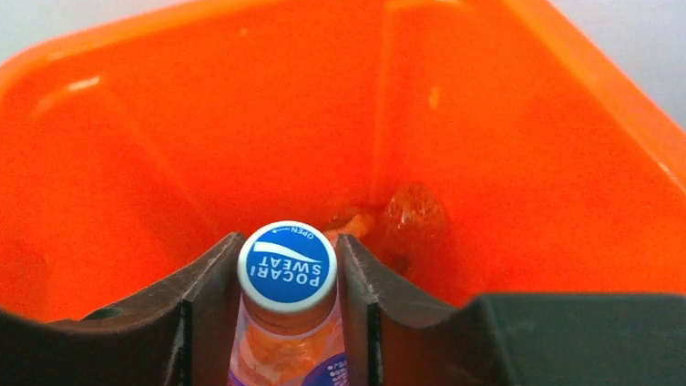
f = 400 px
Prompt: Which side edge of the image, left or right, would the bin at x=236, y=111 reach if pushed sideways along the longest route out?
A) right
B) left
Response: A

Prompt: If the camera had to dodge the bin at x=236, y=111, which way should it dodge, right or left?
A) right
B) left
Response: A

